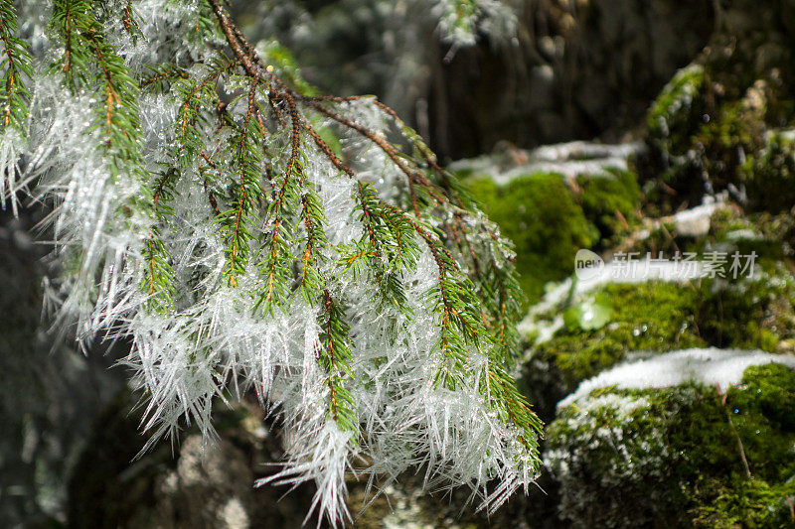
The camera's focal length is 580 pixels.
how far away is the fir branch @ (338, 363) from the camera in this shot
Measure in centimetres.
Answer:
About 31.5 cm from the camera.
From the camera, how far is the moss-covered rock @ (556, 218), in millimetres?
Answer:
I'd say 780 mm.
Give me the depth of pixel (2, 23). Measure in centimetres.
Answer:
It's about 31.5 cm away.
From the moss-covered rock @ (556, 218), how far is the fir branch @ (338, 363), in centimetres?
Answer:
Around 54.0 cm.
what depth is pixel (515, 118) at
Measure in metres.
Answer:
Depth: 0.986 m.
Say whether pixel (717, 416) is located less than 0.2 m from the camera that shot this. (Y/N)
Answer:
N
